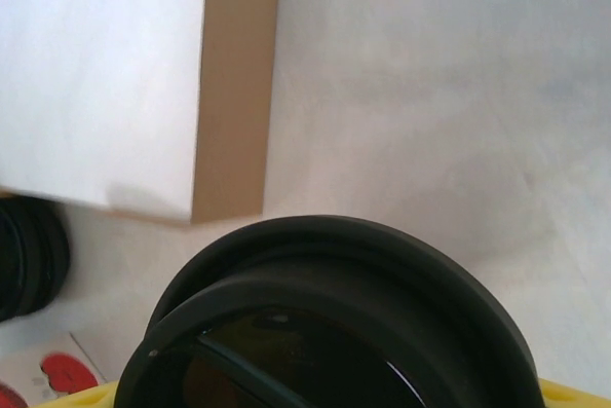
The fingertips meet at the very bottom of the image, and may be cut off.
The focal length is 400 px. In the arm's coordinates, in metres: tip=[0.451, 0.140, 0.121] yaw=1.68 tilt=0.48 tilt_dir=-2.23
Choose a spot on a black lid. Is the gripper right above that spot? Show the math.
Black lid: at (341, 339)
Going straight down, the gripper lands at: (322, 400)
Offset right in the image ≈ 0.012 m
Offset up in the image ≈ 0.023 m
Image right, in the arm's axes = (cos(yaw), sin(yaw)) = (cos(1.68), sin(1.68)) = (-0.109, 0.994)
Image up, in the arm's axes = (-sin(yaw), cos(yaw)) = (-0.994, -0.109)
Move = offset right · image right + offset up · image up = 0.012 · (-0.109, 0.994) + 0.023 · (-0.994, -0.109) = (-0.024, 0.009) m
New position = tip + move = (0.451, 0.140) + (-0.024, 0.009) = (0.427, 0.149) m
Length of the move = √((-0.024)² + 0.009²) = 0.026 m
Lined up (within 0.02 m)? 0.026 ≥ 0.02, so no
